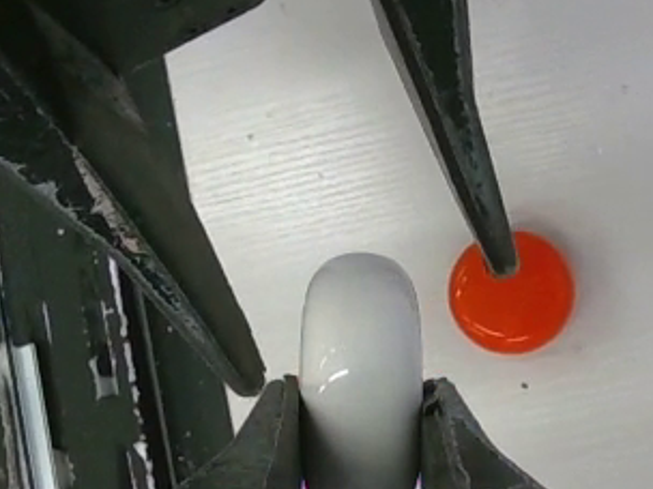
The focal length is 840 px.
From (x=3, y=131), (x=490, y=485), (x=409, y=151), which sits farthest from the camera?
(x=409, y=151)

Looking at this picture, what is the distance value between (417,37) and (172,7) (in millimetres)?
64

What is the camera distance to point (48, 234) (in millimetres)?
397

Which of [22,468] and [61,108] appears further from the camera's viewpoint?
[22,468]

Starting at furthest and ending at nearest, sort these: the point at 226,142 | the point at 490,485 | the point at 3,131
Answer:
the point at 226,142 > the point at 3,131 > the point at 490,485

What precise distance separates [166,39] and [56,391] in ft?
0.813

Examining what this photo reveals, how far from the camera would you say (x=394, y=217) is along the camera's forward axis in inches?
13.89

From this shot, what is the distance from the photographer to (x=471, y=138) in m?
0.146

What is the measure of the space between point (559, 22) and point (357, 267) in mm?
236

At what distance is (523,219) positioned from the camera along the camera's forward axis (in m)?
0.337

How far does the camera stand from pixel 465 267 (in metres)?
0.326

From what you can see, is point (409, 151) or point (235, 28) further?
point (235, 28)

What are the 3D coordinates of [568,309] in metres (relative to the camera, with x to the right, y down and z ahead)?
(0.093, 0.025, 0.315)

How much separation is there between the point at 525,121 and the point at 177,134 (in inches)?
6.08

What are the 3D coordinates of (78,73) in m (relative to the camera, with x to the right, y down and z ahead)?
(-0.045, -0.031, 0.158)

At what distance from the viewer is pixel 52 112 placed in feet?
0.446

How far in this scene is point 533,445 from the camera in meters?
0.328

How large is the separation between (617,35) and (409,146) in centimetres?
9.4

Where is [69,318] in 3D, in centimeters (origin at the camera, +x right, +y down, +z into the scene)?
(-11.7, 3.4, 39.0)

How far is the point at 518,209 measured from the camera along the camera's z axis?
0.338 meters

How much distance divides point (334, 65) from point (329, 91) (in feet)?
0.037

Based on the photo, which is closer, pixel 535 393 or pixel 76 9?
pixel 76 9

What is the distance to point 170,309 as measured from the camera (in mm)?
156
